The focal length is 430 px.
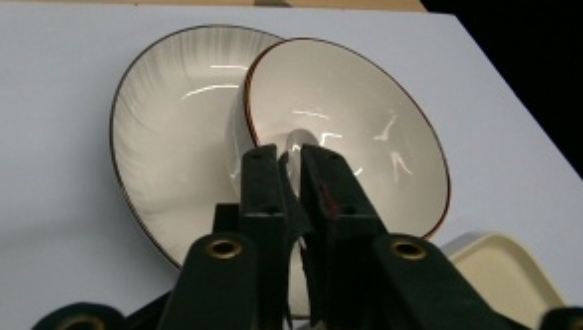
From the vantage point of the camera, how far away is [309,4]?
0.422 m

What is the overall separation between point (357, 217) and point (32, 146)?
0.181m

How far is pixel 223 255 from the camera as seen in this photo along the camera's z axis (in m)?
0.068

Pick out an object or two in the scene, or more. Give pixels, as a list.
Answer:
- spoon handle (293, 221)

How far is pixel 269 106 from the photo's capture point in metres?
0.217

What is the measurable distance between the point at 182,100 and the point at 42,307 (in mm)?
128

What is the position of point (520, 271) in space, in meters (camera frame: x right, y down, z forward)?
(0.163, 0.077, 0.329)

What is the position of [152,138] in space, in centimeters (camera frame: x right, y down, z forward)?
(-7.3, -1.4, 22.0)

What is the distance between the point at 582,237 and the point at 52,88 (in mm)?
439

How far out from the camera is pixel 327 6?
1.432ft

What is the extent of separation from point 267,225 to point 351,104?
6.95 inches

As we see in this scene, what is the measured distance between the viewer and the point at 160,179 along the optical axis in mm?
213

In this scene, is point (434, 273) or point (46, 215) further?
point (46, 215)

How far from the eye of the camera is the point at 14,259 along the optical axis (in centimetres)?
17.0

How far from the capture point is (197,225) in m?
0.210

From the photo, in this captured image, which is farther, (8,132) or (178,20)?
(178,20)

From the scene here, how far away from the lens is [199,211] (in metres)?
0.217

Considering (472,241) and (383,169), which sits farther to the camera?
(472,241)
